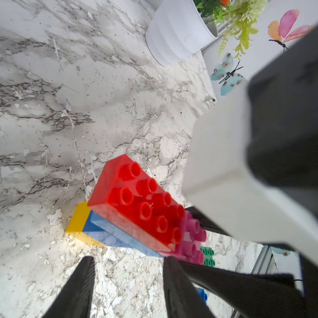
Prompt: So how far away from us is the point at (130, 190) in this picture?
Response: Around 3.9 inches.

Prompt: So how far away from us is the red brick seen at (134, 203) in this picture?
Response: Around 3.9 inches.

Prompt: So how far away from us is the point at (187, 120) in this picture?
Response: Around 18.1 inches.

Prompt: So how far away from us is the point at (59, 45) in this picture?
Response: Around 8.8 inches.

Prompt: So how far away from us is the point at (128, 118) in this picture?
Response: Around 11.6 inches.

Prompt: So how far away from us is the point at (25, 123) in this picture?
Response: Around 6.5 inches.

